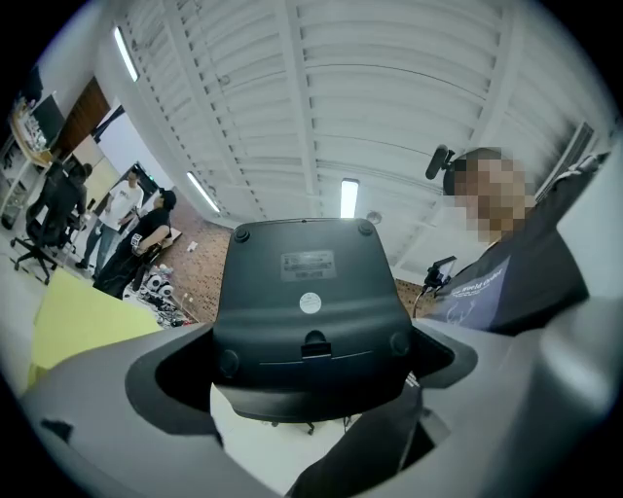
the surface at (403, 259) minus the surface at (362, 121) depth (m) = 1.24
distance from the surface at (279, 191) to the surface at (394, 213) (m) = 1.86
the surface at (279, 191) z distance from camera (m) = 2.37
depth to the surface at (258, 160) (m) = 2.00
camera-to-surface at (219, 148) distance (m) = 1.78
the surface at (394, 213) depth estimate (m) = 1.93
the surface at (356, 192) distance to camera (m) = 1.43
the surface at (362, 121) / the surface at (219, 148) distance (m) = 2.07
